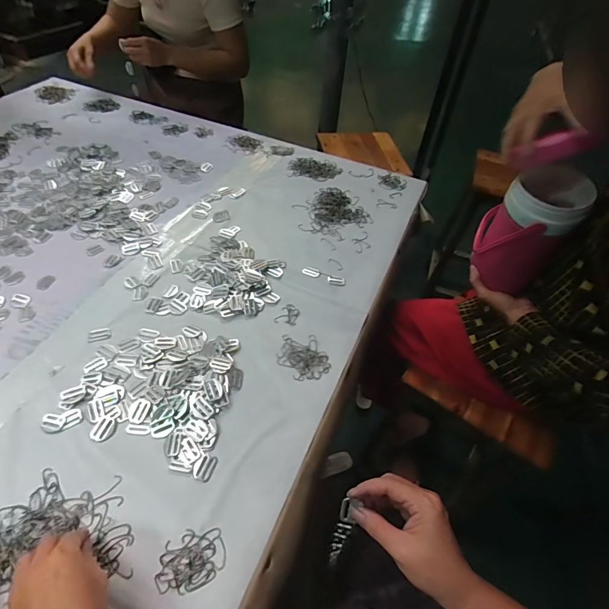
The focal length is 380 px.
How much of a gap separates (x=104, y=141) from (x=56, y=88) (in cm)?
41.8

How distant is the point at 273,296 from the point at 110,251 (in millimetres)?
342

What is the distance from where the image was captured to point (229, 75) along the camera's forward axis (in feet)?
4.070

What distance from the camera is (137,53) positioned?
3.580ft

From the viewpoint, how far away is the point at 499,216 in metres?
0.597

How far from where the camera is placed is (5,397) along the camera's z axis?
542 mm

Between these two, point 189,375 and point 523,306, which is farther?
point 523,306

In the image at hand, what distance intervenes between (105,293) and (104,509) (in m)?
0.361

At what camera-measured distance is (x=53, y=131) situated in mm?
1040

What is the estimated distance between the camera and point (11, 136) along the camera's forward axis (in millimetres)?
1012

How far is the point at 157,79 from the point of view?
1314mm

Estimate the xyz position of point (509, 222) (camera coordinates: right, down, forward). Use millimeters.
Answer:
(310, -125, 578)

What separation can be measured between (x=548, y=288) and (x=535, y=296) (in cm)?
2.7

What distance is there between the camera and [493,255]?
0.632 meters

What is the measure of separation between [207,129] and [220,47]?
0.318m

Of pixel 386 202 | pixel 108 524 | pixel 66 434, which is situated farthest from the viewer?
pixel 386 202

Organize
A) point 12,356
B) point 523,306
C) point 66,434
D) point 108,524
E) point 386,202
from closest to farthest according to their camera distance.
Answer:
point 108,524, point 66,434, point 12,356, point 523,306, point 386,202

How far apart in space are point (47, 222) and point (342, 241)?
0.615 metres

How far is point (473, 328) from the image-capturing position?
0.744 metres

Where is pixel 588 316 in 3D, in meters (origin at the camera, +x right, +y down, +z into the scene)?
(0.420, 0.018, 0.565)

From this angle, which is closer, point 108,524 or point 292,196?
point 108,524

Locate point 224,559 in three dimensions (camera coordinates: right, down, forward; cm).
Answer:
(-9.0, 28.9, 43.2)

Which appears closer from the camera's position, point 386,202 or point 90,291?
point 90,291
